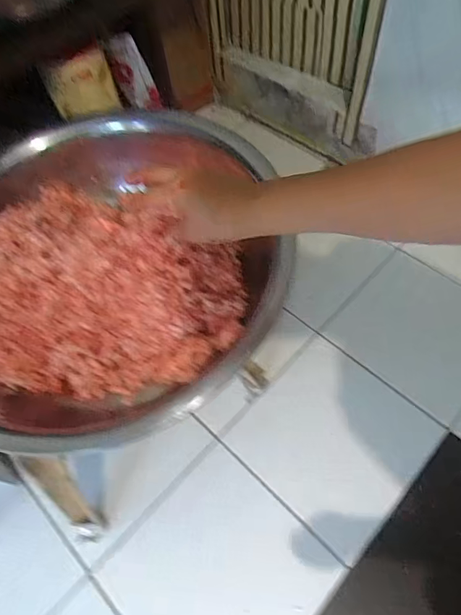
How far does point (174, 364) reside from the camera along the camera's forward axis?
26.13 inches

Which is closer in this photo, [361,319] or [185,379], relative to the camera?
[185,379]

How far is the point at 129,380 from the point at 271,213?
1.328 feet

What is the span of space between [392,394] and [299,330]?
304 mm

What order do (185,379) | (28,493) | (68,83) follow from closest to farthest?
(185,379) → (68,83) → (28,493)

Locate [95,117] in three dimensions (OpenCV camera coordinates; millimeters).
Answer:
(-250, -351, 792)

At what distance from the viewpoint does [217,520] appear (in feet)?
3.159

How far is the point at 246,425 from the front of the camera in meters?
1.075

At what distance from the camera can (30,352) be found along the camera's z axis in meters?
0.685

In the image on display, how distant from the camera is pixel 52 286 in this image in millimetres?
734

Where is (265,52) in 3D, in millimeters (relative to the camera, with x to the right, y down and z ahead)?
(154, -1124, 1887)

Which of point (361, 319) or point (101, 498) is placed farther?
point (361, 319)

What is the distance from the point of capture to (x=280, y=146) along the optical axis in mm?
1580

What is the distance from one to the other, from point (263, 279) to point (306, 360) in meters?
0.396

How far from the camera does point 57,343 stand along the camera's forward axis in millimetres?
699

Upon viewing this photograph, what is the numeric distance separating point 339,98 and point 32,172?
1008mm

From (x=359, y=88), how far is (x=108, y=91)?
2.782ft

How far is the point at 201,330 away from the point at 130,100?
628 mm

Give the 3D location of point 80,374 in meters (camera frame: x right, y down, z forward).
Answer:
(-0.237, 0.105, 0.673)

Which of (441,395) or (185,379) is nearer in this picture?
(185,379)

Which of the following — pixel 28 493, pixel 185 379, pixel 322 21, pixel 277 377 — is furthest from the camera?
pixel 322 21

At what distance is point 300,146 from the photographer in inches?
61.51

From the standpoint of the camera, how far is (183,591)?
2.941 feet
